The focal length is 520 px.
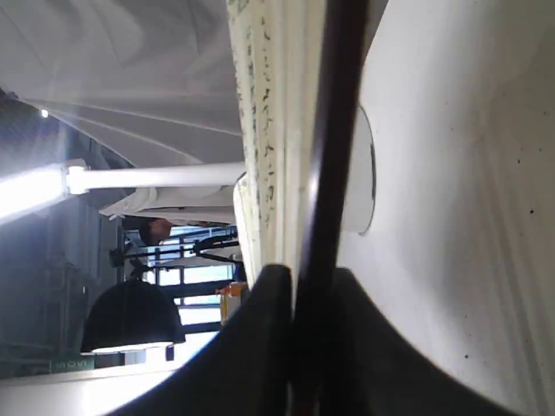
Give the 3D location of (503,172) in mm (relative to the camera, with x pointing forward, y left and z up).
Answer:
(272, -119, 19)

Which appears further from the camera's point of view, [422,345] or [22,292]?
[22,292]

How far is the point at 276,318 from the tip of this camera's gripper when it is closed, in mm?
29

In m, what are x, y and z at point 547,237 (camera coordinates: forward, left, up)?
(0.238, -0.124, -0.014)

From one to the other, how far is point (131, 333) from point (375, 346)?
4.01 m

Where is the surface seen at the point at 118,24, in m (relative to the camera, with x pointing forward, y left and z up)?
(1.485, 0.445, 0.515)

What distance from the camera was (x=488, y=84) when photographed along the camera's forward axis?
281 mm

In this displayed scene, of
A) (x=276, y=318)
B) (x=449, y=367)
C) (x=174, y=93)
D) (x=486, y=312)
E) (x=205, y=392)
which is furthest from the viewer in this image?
(x=174, y=93)

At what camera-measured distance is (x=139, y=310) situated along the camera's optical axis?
3924 mm

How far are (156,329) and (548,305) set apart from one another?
3818mm

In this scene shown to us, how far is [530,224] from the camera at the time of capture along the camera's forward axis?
0.25m

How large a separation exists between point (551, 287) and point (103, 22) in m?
1.50

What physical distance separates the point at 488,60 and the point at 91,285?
630.5 centimetres

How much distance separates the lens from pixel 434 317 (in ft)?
1.29

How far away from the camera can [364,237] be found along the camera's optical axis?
0.59m

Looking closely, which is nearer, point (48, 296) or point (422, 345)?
point (422, 345)

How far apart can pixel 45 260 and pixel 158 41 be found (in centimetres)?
452.4

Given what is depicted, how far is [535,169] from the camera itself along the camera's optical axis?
24.2cm

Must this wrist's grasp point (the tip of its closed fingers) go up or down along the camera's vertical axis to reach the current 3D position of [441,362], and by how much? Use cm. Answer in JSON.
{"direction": "down", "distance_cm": 9.0}

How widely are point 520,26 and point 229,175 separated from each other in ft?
1.31

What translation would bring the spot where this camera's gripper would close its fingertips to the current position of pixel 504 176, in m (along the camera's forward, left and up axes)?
(0.149, -0.112, 0.039)

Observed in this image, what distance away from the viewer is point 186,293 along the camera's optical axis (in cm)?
482.7

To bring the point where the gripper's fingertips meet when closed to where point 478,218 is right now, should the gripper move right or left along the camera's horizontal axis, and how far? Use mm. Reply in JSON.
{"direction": "right", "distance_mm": 111}

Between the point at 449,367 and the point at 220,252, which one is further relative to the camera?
the point at 220,252

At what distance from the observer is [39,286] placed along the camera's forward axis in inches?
209.90

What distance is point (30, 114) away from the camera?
14.980 ft

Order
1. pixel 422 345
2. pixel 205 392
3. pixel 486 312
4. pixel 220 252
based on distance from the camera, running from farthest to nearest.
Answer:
pixel 220 252 → pixel 422 345 → pixel 486 312 → pixel 205 392
